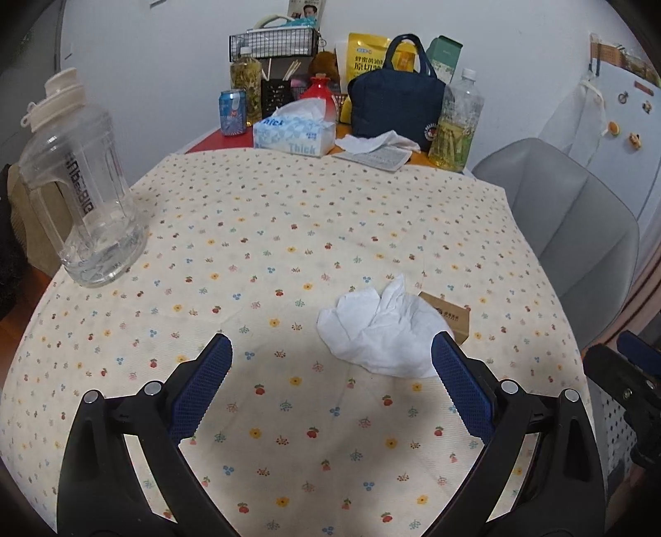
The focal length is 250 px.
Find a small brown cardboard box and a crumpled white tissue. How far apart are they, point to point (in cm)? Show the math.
Small brown cardboard box: at (448, 316), depth ~ 17.2 cm
Crumpled white tissue: at (381, 330), depth ~ 16.5 cm
Offset across the image ~ 5.3 cm
Depth offset = 17.2 - 16.5 = 0.7 cm
Total distance = sqrt(offset across the image**2 + depth offset**2) = sqrt(5.3**2 + 0.7**2) = 5.3 cm
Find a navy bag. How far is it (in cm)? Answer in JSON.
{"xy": [395, 108], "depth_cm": 46.7}
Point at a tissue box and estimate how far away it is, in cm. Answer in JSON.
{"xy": [294, 134], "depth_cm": 39.6}
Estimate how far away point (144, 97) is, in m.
0.651
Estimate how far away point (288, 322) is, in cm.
19.5
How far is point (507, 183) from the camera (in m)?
0.462
